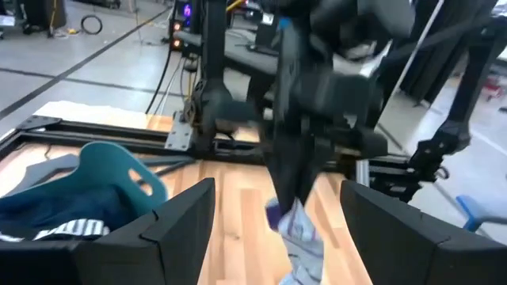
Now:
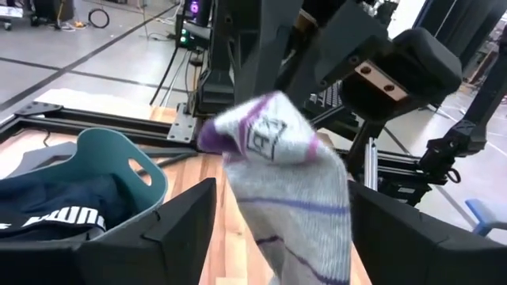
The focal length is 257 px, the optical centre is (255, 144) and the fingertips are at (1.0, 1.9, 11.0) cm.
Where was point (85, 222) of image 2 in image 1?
[91, 233]
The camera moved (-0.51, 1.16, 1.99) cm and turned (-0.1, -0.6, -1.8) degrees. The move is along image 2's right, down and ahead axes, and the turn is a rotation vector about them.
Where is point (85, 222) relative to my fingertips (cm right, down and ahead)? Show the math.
In image 1: (91, 233)
Lens distortion: small
With the camera's turn undone = (91, 233) rotated by (0.1, 0.6, 1.8) degrees = (92, 227)
Shift in x = 92 - 85 = 7 px, too small to triangulate
Depth ≈ 25.4 cm
Right of the camera ≈ -17.1 cm
Down from the camera ≈ 7.8 cm
From the fingertips = (right, down, depth) - fingertips = (-17.1, 7.8, 25.4) - (1.0, 1.9, 11.0) = (-18.1, 5.9, 14.4) cm
Between the fingers? no
